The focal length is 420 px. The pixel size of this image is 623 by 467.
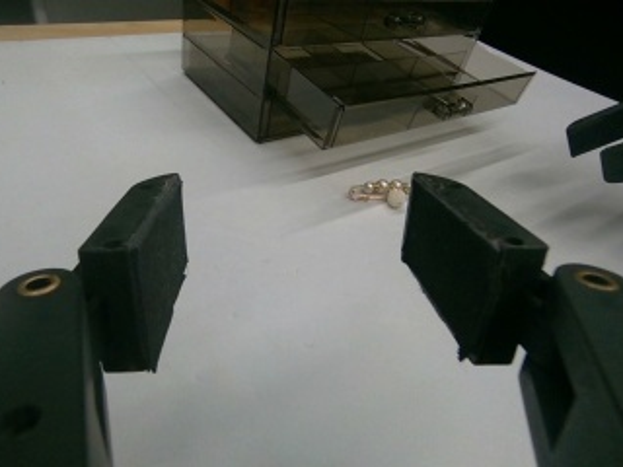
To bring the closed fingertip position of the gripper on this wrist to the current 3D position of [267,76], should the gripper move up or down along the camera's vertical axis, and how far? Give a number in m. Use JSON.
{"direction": "up", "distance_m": 0.101}

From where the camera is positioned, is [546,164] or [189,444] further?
[546,164]

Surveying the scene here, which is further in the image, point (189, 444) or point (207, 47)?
point (207, 47)

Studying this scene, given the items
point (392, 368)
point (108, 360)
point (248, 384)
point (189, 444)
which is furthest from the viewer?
point (392, 368)

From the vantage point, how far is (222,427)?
0.518 feet

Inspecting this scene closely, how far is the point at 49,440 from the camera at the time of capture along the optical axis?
46 mm

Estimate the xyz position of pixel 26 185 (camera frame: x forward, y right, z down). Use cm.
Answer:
(22.8, -16.4, -2.7)

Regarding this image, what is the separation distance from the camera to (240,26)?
0.287m

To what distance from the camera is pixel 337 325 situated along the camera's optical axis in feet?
0.680

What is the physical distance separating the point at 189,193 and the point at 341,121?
0.102 meters

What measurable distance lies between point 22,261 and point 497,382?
0.233 metres

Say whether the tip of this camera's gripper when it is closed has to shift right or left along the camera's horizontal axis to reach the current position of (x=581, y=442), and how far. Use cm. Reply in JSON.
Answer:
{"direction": "right", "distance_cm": 4.1}

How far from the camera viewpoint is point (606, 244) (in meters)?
0.316

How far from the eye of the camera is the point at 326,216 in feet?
0.884

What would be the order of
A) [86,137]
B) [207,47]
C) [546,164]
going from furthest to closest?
[546,164]
[207,47]
[86,137]

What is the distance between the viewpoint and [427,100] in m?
0.299

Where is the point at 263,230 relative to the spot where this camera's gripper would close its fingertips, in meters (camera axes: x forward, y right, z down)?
(0.139, -0.024, 0.003)

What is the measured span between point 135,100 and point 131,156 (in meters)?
0.083

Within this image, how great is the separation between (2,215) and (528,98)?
54.0 cm

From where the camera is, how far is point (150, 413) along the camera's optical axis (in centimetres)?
15.5

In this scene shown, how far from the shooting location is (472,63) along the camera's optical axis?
1.366 feet

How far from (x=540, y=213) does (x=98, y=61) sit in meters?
0.392

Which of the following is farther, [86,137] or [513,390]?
[86,137]

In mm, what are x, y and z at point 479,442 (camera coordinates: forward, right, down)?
(180, 69, 87)

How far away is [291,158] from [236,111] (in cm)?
6.0

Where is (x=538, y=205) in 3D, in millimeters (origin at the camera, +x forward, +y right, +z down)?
(337, 172, -22)

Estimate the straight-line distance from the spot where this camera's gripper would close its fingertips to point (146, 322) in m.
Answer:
0.045
